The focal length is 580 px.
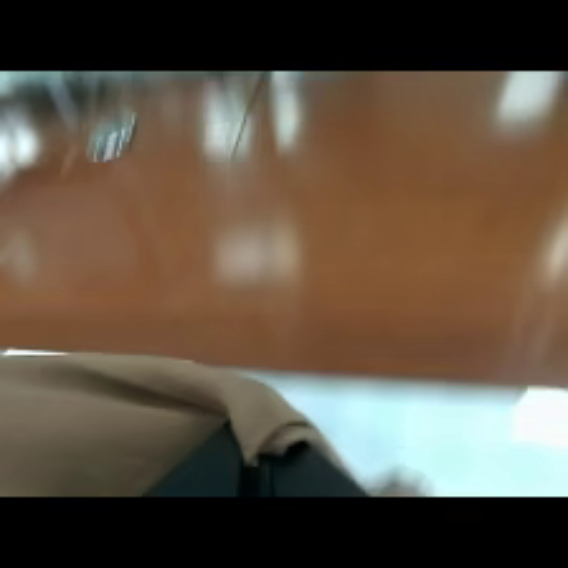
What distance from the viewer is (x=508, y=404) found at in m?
0.661

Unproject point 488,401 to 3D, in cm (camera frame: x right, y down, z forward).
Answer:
(27.7, 9.9, 66.8)

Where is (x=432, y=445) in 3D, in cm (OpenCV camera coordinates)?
(21.2, 14.8, 66.5)

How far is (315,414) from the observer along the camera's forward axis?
0.708 metres

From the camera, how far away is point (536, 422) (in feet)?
2.101

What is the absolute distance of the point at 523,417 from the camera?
64.9cm

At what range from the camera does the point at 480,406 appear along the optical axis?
2.187ft

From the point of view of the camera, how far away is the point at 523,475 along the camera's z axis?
2.040ft

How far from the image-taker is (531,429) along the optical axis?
649mm

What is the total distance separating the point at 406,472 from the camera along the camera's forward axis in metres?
0.642

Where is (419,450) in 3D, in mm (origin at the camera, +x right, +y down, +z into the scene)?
(198, 154, 665)

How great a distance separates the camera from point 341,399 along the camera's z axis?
28.36 inches
